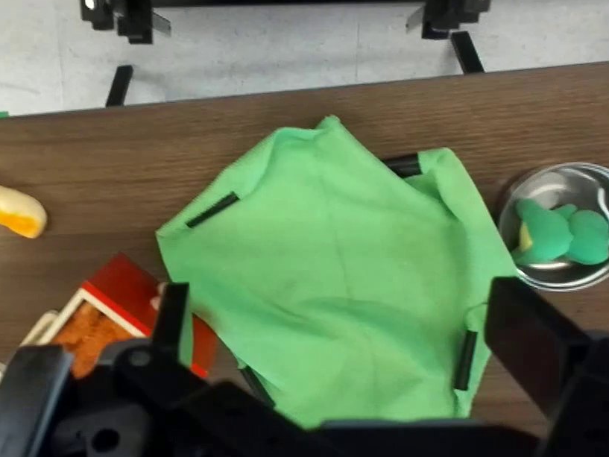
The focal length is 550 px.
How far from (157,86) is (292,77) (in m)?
0.297

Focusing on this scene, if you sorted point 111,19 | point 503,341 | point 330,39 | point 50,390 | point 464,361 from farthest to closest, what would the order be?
1. point 330,39
2. point 464,361
3. point 111,19
4. point 503,341
5. point 50,390

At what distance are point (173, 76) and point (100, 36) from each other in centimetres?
17.9

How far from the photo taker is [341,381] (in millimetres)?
490

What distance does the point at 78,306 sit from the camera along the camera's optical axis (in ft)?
1.329

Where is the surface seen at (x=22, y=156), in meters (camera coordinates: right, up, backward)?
(-0.249, 0.064, -0.463)

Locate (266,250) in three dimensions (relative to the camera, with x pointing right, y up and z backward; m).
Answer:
(-0.033, -0.019, -0.472)

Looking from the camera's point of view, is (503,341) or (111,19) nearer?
(503,341)

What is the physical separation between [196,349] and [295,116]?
0.677 ft

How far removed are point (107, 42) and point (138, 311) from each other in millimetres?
941

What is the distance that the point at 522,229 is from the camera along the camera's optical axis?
0.451m

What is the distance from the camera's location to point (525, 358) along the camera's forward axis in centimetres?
14.7

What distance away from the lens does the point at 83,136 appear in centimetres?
45.9

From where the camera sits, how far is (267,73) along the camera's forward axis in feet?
3.862

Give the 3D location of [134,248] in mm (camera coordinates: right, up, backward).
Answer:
(-154, -18, -482)

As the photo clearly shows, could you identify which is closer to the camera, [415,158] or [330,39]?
[415,158]

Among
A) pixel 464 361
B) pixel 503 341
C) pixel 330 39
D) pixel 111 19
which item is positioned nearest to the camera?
pixel 503 341

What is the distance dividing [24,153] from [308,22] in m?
0.815

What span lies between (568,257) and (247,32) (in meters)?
0.889

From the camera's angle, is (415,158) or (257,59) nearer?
(415,158)

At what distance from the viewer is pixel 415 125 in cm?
45.3

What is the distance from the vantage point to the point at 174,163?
1.519 ft

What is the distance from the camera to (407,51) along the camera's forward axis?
116.2 centimetres
